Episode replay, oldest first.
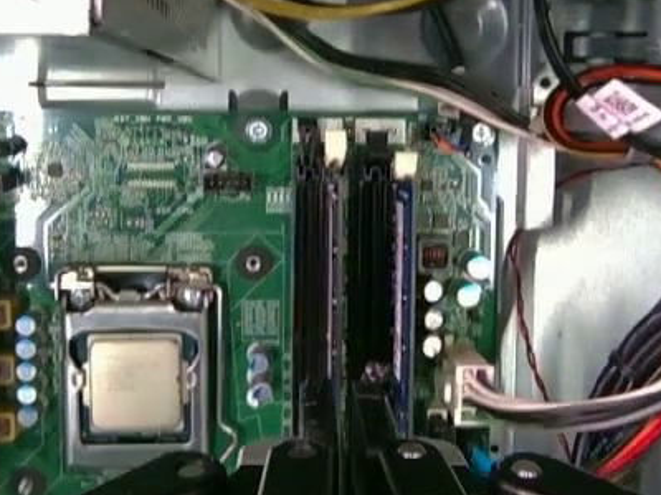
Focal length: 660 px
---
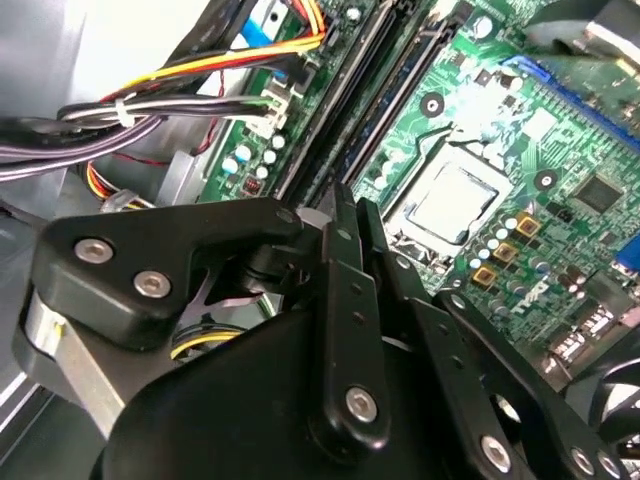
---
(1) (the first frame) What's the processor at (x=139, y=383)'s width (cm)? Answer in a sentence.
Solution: I'd say 3.1 cm.
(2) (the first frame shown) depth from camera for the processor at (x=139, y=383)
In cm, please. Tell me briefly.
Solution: 21.0 cm or so.
